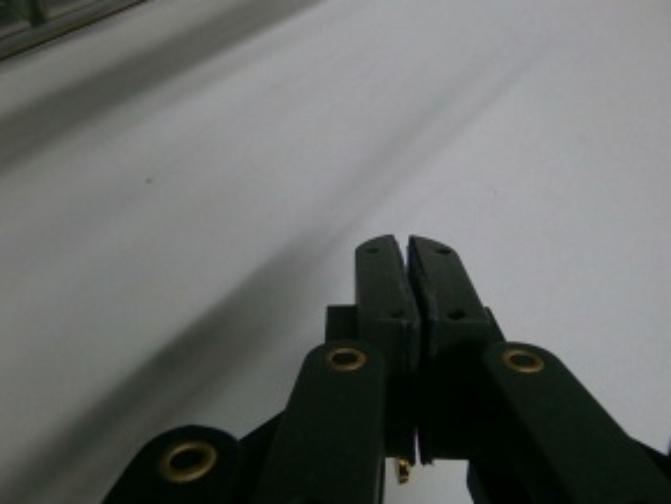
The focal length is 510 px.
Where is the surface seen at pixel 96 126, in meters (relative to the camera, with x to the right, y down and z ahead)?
(-0.064, -0.034, 0.138)

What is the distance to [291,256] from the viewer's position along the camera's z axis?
0.458 feet

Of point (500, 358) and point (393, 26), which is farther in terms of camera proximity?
point (393, 26)

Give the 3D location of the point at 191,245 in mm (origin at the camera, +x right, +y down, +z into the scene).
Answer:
(-37, -2, 132)

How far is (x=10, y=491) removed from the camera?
0.100 m

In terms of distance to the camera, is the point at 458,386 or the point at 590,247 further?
the point at 590,247

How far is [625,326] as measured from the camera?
168 mm

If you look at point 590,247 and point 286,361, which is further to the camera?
point 590,247

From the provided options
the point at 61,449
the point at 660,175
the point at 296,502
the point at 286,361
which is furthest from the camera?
the point at 660,175

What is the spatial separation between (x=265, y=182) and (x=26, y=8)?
0.252 ft

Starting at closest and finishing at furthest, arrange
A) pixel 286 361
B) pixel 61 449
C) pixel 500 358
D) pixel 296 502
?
pixel 296 502 → pixel 500 358 → pixel 61 449 → pixel 286 361

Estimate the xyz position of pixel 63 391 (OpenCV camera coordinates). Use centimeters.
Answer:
(-5.8, 3.0, 11.0)

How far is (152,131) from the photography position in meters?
0.143

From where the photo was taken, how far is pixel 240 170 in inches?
5.75

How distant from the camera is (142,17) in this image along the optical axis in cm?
15.8

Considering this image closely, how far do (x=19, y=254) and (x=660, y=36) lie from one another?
1.021 feet

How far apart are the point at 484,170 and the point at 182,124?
0.102 meters

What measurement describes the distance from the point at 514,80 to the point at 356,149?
88 mm

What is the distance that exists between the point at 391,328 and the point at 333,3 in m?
0.152

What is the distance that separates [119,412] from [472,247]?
11.0 centimetres

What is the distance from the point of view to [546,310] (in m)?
0.161

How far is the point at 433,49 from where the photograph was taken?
19.6 cm

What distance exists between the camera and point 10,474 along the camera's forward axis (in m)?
0.101
